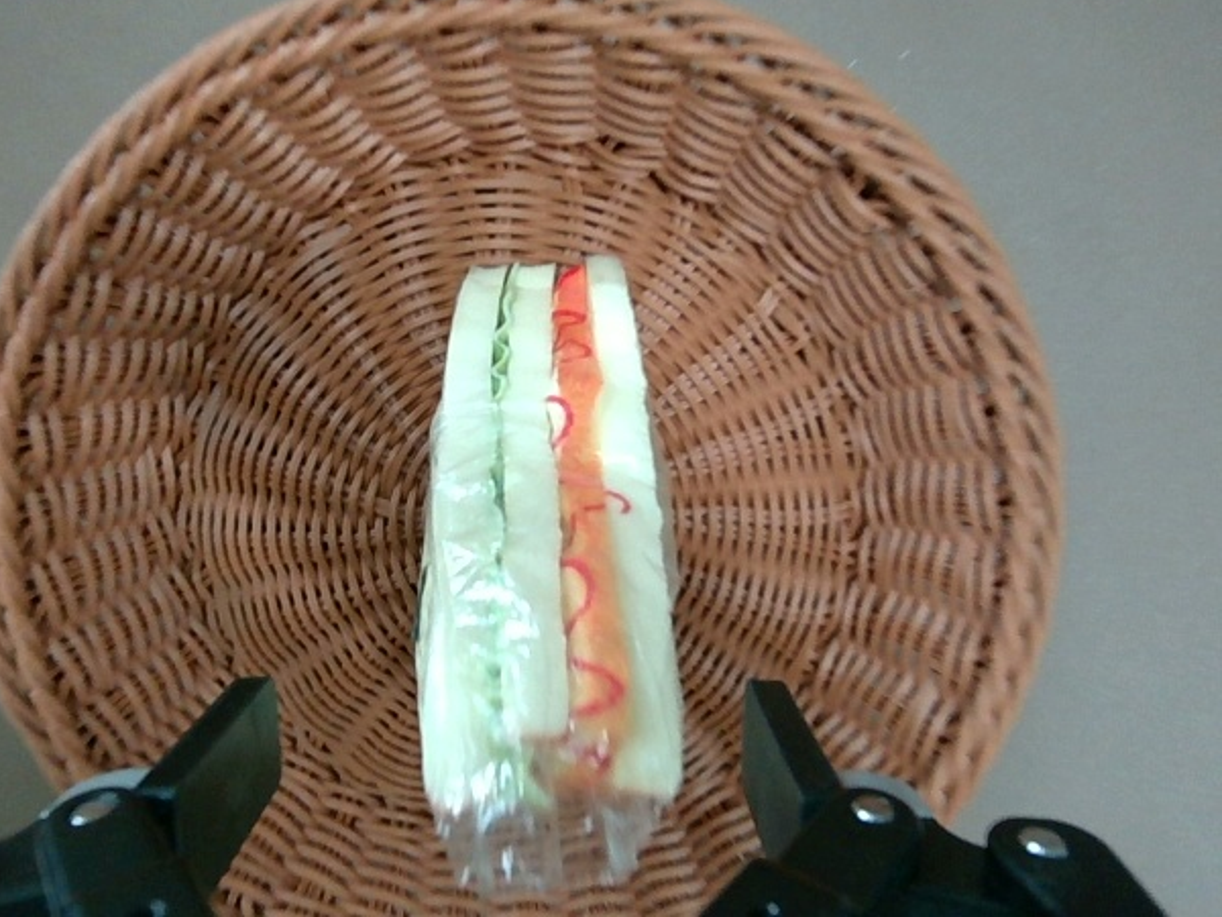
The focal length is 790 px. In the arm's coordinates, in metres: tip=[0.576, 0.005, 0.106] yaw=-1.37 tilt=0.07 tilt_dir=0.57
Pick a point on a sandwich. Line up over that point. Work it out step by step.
Sandwich: pixel (548, 591)
Where the gripper would land: (517, 691)
Offset right in the image ≈ 0.008 m
Offset up in the image ≈ 0.022 m
Image right, in the arm's axes = (cos(yaw), sin(yaw)) = (cos(-1.37), sin(-1.37)) = (0.199, -0.980)
Image up, in the arm's axes = (-sin(yaw), cos(yaw)) = (0.980, 0.199)
Move = offset right · image right + offset up · image up = 0.008 · (0.199, -0.980) + 0.022 · (0.980, 0.199) = (0.023, -0.003) m
Target = tip + move = (0.576, 0.005) + (0.023, -0.003) = (0.599, 0.002) m
Length of the move = √(0.023² + (-0.003)²) = 0.023 m
Lined up already (within 0.02 m)? 0.023 ≥ 0.02, so no
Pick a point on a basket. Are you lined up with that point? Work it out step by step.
Basket: pixel (163, 449)
Where the gripper would land: (517, 691)
Offset right in the image ≈ -0.120 m
Offset up in the image ≈ 0.040 m
Image right, in the arm's axes = (cos(yaw), sin(yaw)) = (cos(-1.37), sin(-1.37)) = (0.199, -0.980)
Image up, in the arm's axes = (-sin(yaw), cos(yaw)) = (0.980, 0.199)
Move = offset right · image right + offset up · image up = -0.120 · (0.199, -0.980) + 0.040 · (0.980, 0.199) = (0.015, 0.126) m
Target = tip + move = (0.576, 0.005) + (0.015, 0.126) = (0.591, 0.131) m
Length of the move = √(0.015² + 0.126²) = 0.127 m
Lined up (within 0.02 m)? 0.127 ≥ 0.02, so no
